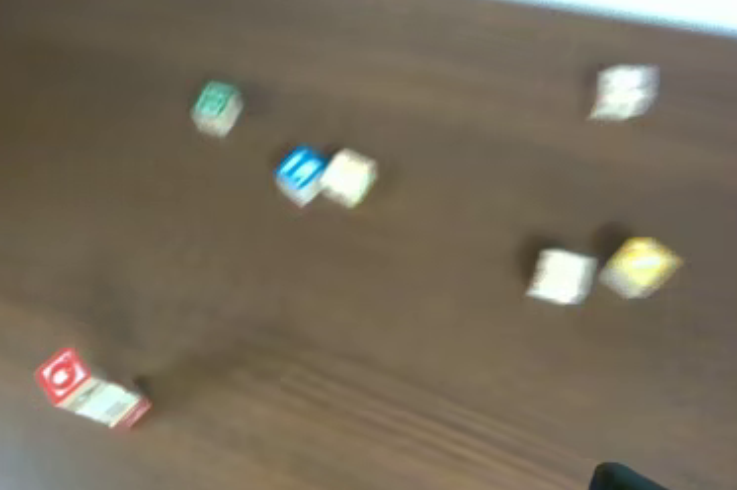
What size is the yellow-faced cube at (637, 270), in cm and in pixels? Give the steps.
True span ≈ 4.6 cm
Edge pixels: (619, 294), (659, 244)
Apparent span = √((659 - 619)² + (294 - 244)²) = 64 px
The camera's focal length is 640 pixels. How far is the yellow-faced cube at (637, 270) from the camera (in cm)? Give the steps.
Depth = focal length × true span / apparent span = 640 × 4.6 / 64 = 46.0 cm
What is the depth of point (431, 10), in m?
0.621
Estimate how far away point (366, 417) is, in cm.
49.8
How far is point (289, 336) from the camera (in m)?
0.530
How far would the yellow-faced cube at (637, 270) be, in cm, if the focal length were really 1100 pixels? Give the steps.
Depth = focal length × true span / apparent span = 1100 × 4.6 / 64 = 79.1 cm
